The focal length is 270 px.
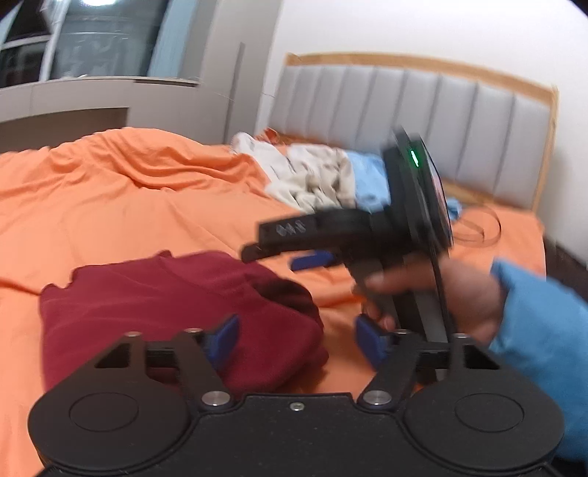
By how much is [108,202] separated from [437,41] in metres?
1.515

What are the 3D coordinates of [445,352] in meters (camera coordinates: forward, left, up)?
(0.081, -0.052, -0.035)

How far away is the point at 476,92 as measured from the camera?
29.57 inches

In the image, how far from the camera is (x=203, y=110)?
5.388 feet

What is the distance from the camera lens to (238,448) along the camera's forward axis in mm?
44

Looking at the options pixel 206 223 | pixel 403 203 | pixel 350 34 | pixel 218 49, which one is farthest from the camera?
pixel 218 49

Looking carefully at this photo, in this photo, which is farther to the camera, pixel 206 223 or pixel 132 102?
pixel 132 102

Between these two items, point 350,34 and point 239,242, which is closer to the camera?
point 239,242

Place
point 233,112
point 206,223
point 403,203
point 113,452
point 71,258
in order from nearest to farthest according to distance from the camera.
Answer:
point 113,452 < point 403,203 < point 71,258 < point 206,223 < point 233,112

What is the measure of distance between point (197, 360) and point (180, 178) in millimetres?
757

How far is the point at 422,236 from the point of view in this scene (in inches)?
6.05

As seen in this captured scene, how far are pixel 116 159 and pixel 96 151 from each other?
0.268 feet

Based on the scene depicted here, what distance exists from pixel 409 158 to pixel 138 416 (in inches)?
7.25

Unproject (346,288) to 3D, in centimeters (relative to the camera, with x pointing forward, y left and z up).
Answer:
(36.9, -6.6, -4.9)

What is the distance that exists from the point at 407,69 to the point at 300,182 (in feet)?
2.587

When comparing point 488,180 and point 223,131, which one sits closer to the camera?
point 488,180

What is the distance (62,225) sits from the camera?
1.231ft

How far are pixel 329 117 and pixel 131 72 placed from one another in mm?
1973

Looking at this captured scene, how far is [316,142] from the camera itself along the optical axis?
1.296 metres

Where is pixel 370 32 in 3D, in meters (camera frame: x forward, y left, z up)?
(1.142, -0.413, 1.255)

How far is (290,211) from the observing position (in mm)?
581

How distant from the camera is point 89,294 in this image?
22.9 cm

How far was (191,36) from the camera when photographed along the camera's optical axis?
1.524 m
